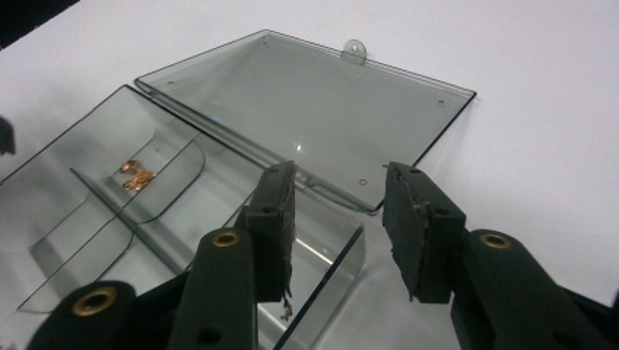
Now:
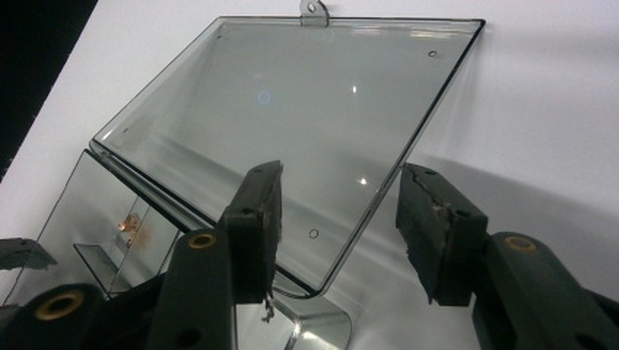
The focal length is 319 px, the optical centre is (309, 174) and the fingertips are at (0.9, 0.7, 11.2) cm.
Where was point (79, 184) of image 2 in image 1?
[106, 112]
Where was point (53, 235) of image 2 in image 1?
[54, 153]
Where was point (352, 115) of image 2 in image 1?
[375, 126]
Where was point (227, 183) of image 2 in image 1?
[256, 149]
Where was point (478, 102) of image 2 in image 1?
[467, 140]
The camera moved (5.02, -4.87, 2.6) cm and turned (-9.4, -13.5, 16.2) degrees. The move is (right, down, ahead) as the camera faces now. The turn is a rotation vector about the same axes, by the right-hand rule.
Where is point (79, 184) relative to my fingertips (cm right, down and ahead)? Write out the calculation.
In image 1: (106, 112)
Lens distortion: small
Without the rotation = (106, 112) rotated by (9.4, 13.5, -16.2) degrees = (179, 112)
Parallax in x = 179 - 79 = 100 px
Pixels from centre = 179 - 309 = -130 px
Depth = (focal length · move right - pixels from centre · move ahead) / parallax = (319 · 5.02 - (-130) · 2.6) / 100 = (1601.38 - (-338)) / 100 = 1939.38 / 100 = 19.4 cm
Right of the camera = (x - centre x) · depth / focal length = (79 - 309) · 19.4 / 319 = -14.0 cm
Down from the camera = (y - centre y) · depth / focal length = (184 - 174) · 19.4 / 319 = 0.6 cm
From the fingertips = (right, down, depth) - fingertips = (-14.0, 0.6, 19.4) - (0.9, 0.7, 11.2) = (-14.9, -0.1, 8.2) cm
Between the fingers? no
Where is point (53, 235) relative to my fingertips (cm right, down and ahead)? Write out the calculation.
In image 1: (54, 153)
Lens distortion: small
Without the rotation = (54, 153) rotated by (9.4, 13.5, -16.2) degrees = (154, 160)
Parallax in x = 154 - 53 = 101 px
Pixels from centre = 154 - 309 = -155 px
Depth = (focal length · move right - pixels from centre · move ahead) / parallax = (319 · 5.02 - (-155) · 2.6) / 101 = (1601.38 - (-403)) / 101 = 2004.38 / 101 = 19.8 cm
Right of the camera ≈ -16.1 cm
Down from the camera ≈ 3.8 cm
From the fingertips = (right, down, depth) - fingertips = (-16.1, 3.8, 19.8) - (0.9, 0.7, 11.2) = (-17.0, 3.1, 8.6) cm
Between the fingers? no
